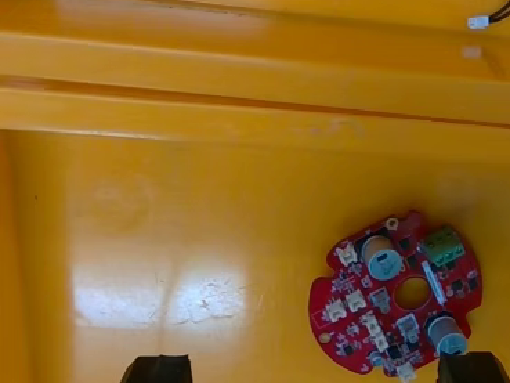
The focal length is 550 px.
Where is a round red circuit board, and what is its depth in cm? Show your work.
Pixel: (360, 317)
Opposite edges: (324, 349), (465, 242)
Size in pixels = √((465 − 324)² + (349 − 242)²) = 177 px
Physical size ≈ 9.0 cm
Depth = focal length × physical size / size in pixels = 550 × 9.0 / 177 = 28.0 cm
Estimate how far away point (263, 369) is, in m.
0.30
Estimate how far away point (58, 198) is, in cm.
26.1
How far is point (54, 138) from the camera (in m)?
0.25
